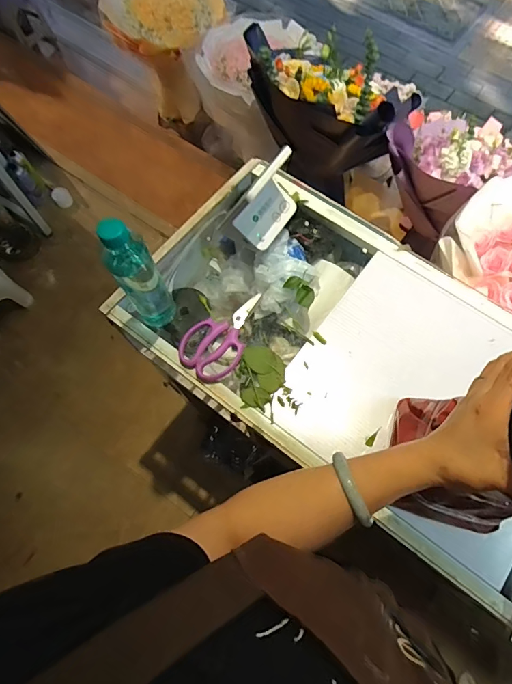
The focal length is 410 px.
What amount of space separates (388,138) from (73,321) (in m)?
1.18

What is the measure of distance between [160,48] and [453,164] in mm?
1286

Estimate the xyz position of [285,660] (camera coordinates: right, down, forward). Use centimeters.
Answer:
(1.6, 17.1, 21.9)

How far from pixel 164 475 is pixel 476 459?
1.13 metres

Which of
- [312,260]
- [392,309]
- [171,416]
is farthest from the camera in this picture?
[171,416]

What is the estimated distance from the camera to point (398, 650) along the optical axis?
263 mm

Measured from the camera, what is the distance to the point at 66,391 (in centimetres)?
141.6

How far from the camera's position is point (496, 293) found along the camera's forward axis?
807mm

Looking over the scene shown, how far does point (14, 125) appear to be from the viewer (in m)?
1.70

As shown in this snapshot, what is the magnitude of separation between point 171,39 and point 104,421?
1461 mm

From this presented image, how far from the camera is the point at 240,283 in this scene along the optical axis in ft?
2.33

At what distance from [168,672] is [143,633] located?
20 millimetres

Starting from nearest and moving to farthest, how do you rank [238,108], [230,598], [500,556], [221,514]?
1. [230,598]
2. [221,514]
3. [500,556]
4. [238,108]

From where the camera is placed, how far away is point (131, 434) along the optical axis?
1352mm

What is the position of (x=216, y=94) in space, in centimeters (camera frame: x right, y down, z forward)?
(-16.3, -103.3, 175.3)

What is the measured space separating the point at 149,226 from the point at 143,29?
737mm

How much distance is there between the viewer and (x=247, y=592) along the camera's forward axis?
239mm

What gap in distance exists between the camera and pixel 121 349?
4.784 ft

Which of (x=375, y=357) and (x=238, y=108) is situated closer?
(x=375, y=357)

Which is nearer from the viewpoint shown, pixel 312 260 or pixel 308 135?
pixel 312 260

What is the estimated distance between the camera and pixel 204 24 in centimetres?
168.4

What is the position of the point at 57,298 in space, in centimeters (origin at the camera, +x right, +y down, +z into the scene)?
(-70.7, -15.5, 152.5)

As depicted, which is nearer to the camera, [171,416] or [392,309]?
[392,309]
